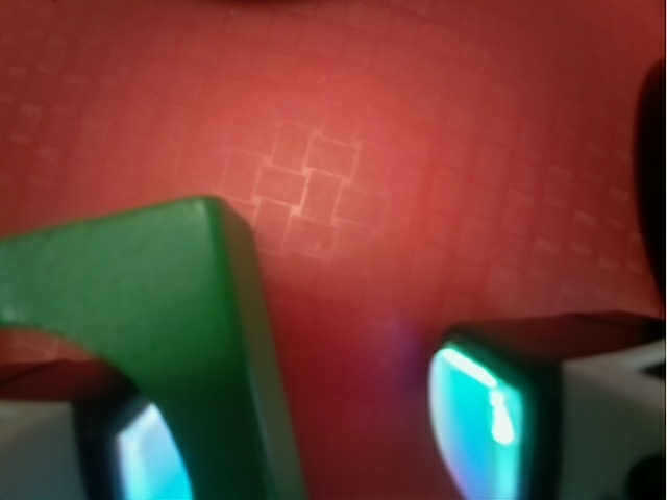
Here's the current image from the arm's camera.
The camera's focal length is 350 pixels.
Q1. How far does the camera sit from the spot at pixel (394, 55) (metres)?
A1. About 0.07 metres

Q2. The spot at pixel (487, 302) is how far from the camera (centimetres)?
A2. About 7 centimetres

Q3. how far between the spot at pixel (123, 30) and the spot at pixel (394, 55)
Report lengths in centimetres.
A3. About 6 centimetres

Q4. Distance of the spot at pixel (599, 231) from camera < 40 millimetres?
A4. No

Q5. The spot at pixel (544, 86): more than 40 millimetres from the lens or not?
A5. Yes

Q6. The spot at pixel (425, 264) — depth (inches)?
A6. About 3 inches

